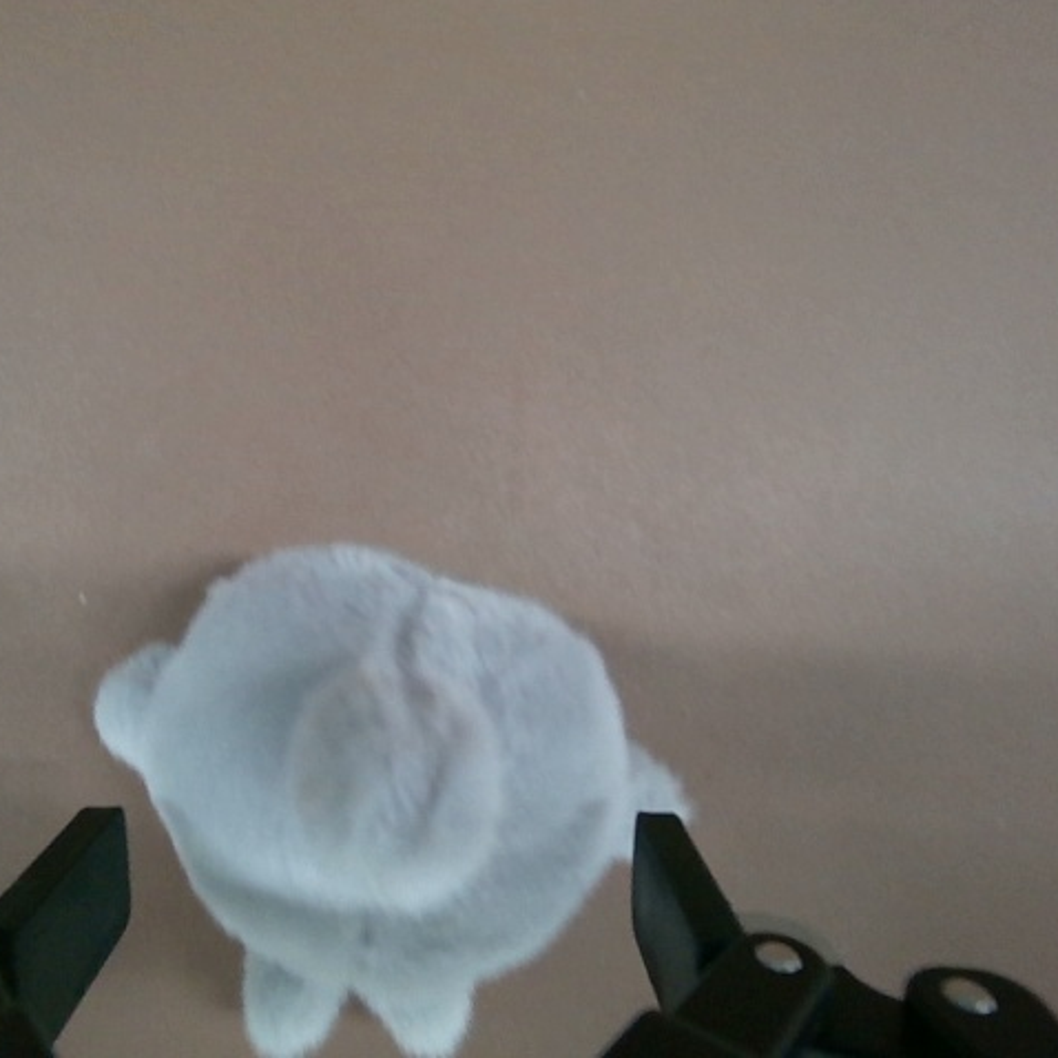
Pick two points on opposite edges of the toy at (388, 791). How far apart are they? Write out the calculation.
Physical size: about 10.5 cm
Edges: (246, 565), (503, 973)
Size in the image = sqrt((503 - 246)^2 + (973 - 565)^2) = 482 px
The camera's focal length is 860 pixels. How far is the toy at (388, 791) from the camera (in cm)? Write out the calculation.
Depth = focal length * physical size / size in the image = 860 * 10.5 / 482 = 18.7 cm
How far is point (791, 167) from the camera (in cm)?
22.1
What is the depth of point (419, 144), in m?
0.207
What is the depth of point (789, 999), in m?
0.097
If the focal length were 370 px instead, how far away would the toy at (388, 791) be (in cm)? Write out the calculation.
Depth = focal length * physical size / size in the image = 370 * 10.5 / 482 = 8.1 cm
